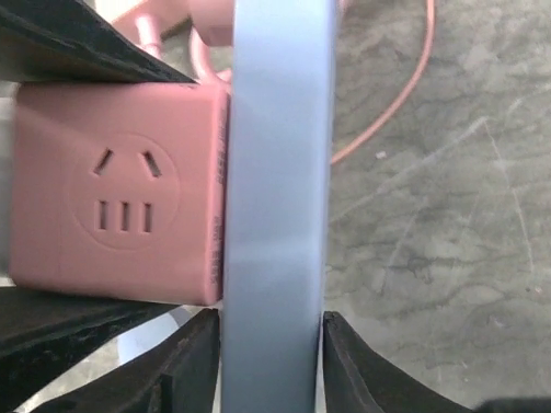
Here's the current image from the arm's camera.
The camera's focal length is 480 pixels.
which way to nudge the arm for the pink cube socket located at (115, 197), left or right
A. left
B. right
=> A. left
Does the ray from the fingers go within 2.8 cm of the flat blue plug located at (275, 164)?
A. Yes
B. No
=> B. No
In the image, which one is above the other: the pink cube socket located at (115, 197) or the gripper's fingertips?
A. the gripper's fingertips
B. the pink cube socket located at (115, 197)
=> B. the pink cube socket located at (115, 197)
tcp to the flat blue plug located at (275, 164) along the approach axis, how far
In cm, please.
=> 2.0 cm
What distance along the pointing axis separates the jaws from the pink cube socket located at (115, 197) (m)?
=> 0.012 m
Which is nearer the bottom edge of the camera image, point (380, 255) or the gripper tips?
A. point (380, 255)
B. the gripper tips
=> B. the gripper tips
